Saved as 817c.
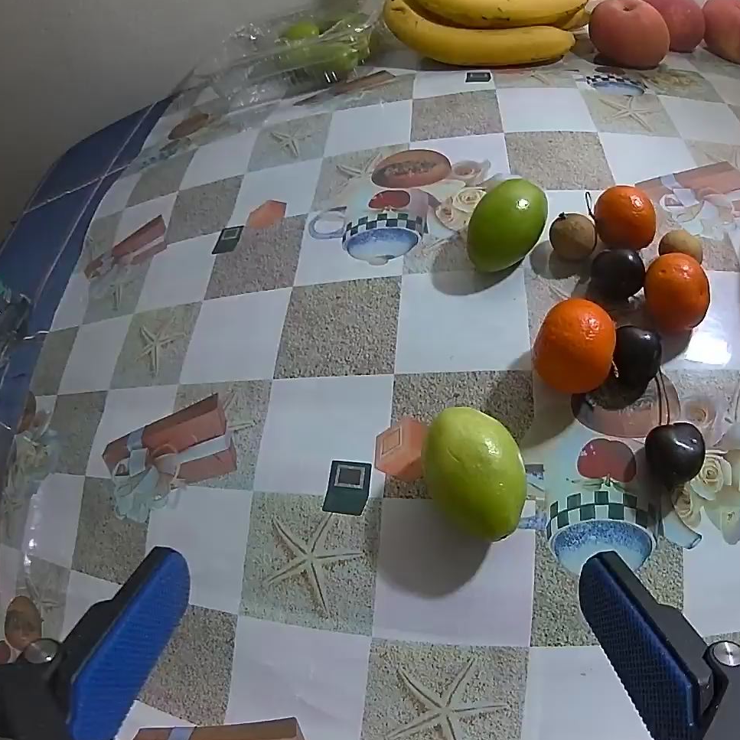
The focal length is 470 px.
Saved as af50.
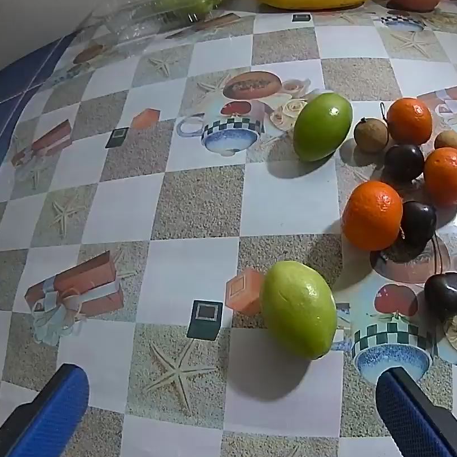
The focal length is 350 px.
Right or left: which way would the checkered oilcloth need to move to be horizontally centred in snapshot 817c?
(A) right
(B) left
B
